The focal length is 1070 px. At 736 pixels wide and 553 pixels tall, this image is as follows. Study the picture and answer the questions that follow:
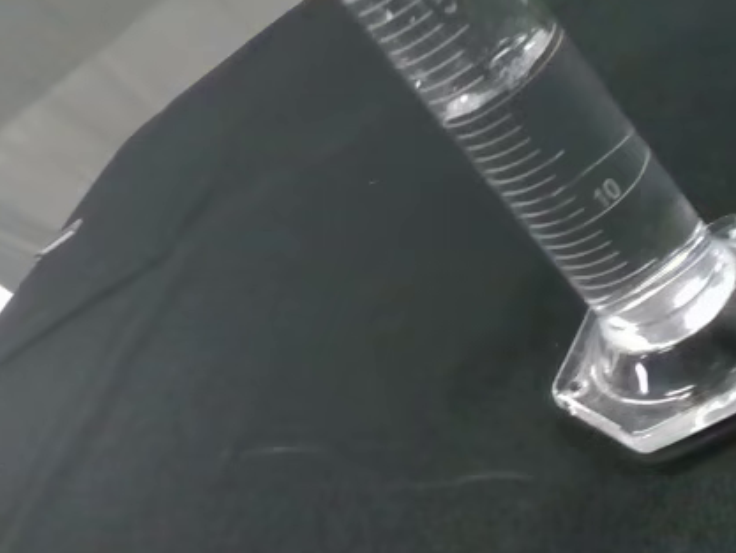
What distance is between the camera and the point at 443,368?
28.3 centimetres

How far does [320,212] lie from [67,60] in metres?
1.203

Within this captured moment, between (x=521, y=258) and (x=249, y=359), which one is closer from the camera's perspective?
(x=521, y=258)

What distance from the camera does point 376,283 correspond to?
353 millimetres

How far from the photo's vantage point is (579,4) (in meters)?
0.415

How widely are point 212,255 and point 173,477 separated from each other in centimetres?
16.9

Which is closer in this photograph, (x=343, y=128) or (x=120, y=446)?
(x=120, y=446)

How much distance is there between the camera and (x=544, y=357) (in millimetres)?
257

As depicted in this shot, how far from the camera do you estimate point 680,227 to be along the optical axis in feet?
0.681

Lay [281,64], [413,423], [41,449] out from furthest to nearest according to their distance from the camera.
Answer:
[281,64]
[41,449]
[413,423]

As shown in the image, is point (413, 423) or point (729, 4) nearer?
point (413, 423)

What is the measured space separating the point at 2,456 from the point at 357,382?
0.250m

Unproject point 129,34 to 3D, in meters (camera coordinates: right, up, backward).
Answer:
(-0.330, 0.335, -1.502)

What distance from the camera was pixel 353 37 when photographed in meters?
0.616

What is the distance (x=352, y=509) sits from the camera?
0.862 ft

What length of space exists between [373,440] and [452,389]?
2.5 cm

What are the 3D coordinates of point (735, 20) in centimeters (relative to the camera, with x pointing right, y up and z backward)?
(10.4, 7.3, -32.1)

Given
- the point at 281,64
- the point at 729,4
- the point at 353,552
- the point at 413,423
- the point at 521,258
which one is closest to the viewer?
the point at 353,552

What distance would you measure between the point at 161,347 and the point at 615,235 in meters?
0.286

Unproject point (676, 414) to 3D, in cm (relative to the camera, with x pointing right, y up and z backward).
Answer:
(5.8, -2.6, -20.6)

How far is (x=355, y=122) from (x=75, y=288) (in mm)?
234

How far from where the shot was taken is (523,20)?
0.188 meters

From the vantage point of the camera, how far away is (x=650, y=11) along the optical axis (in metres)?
0.366
